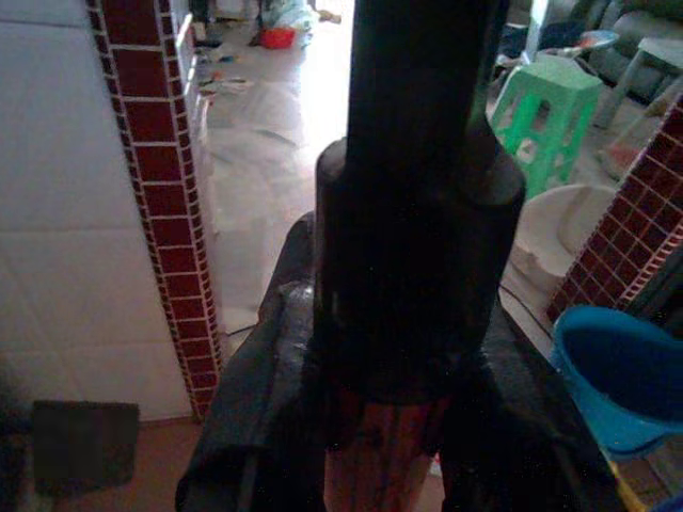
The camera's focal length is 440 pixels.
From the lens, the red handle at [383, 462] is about 0.073 meters away.
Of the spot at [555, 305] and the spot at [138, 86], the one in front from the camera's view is the spot at [138, 86].
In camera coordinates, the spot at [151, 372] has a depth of 0.756 meters.
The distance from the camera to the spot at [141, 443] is 0.833 meters.
